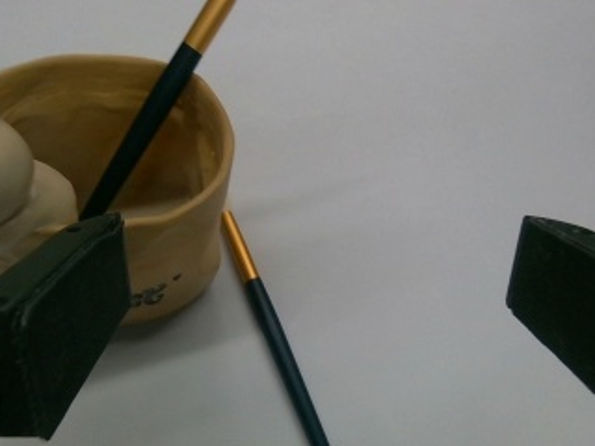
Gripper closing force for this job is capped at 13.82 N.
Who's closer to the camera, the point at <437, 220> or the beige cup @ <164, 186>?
beige cup @ <164, 186>
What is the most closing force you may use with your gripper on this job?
You may use at most 13.82 N of closing force.
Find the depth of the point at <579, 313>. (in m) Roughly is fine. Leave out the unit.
0.07
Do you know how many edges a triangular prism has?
Nine edges
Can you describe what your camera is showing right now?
Your dark gripper fingers frame a pale surface with a tan pot and two dark sticks with gold-coloured ends, one in the pot and one lying beside it.
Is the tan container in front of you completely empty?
No, a dark stick with a gold-coloured end is standing in it.
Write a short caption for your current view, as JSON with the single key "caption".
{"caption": "Two dark and gold sticks, one in a tan pot and one beside it"}
